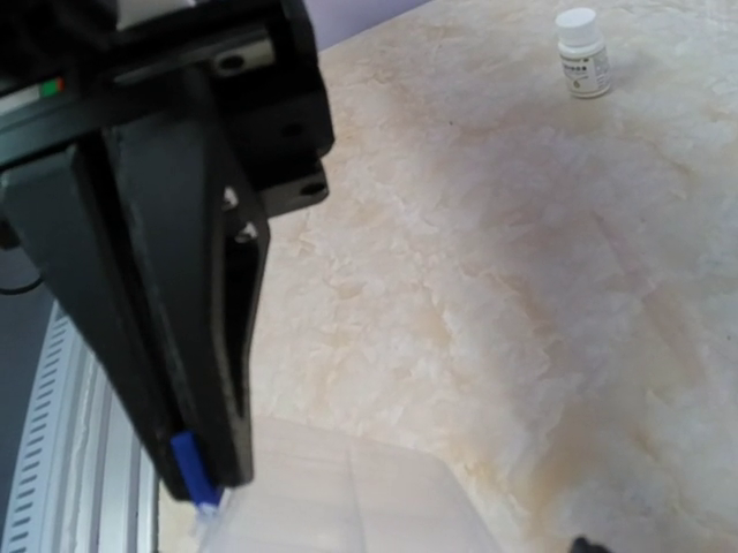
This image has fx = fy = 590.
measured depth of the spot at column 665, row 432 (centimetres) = 23.4
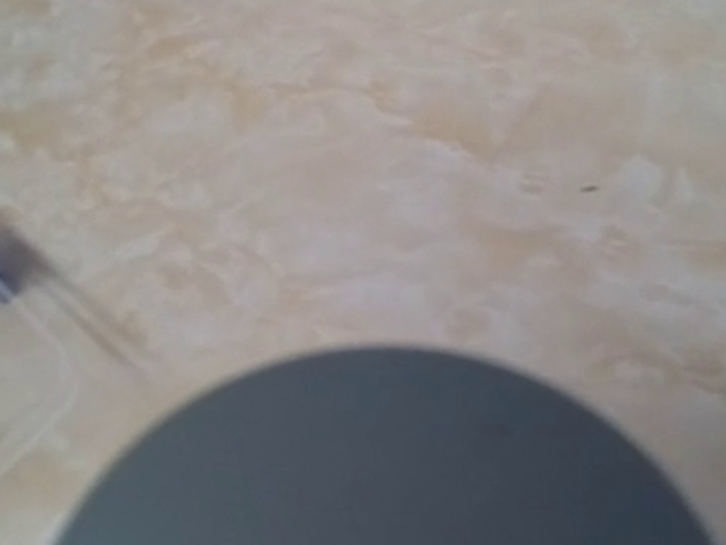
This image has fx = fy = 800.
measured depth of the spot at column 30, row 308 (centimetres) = 21.0
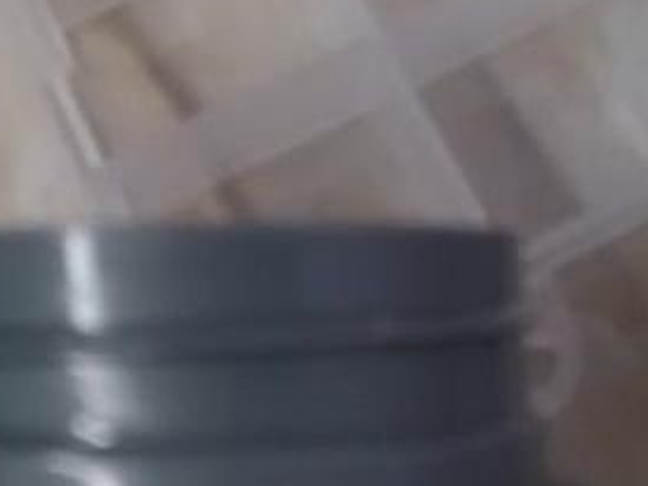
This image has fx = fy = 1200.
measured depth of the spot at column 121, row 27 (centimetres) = 13.6
